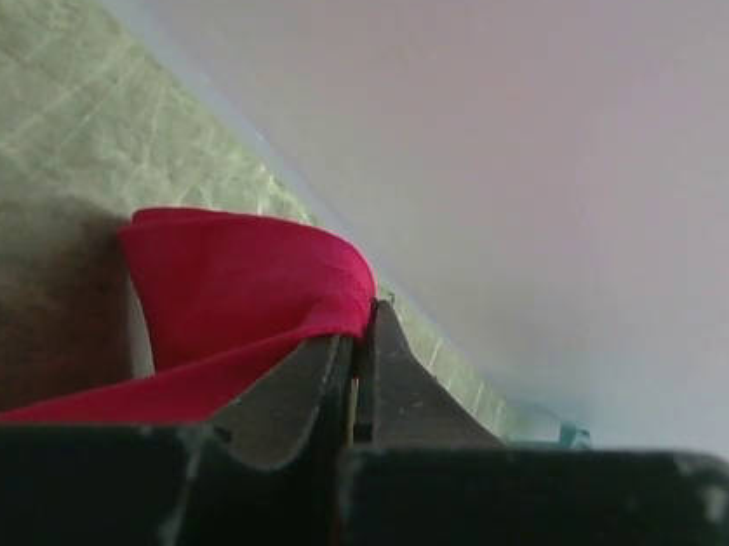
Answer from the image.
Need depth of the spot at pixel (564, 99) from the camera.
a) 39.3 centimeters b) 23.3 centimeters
b

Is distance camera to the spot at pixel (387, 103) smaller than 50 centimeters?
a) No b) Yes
b

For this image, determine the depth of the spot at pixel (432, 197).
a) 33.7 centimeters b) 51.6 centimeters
a

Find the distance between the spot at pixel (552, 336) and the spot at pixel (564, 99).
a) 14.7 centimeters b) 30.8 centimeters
b

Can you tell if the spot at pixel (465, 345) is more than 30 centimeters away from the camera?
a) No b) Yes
b

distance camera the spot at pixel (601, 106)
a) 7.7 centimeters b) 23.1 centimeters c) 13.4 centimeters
b

